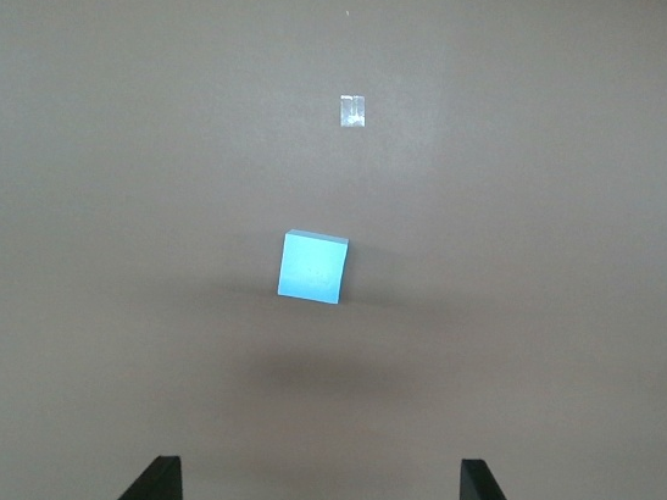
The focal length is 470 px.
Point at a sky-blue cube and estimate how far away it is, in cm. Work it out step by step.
Position in the image: (313, 266)
Endpoints: (306, 299), (318, 234)
Apparent size = √((318 − 306)² + (299 − 234)²) = 66 px
Real size ≈ 6.4 cm
Distance = focal length × real size ÷ apparent size = 470 × 6.4 ÷ 66 = 45.6 cm
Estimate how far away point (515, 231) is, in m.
0.51
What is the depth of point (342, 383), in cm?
54.3
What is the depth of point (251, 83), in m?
0.48
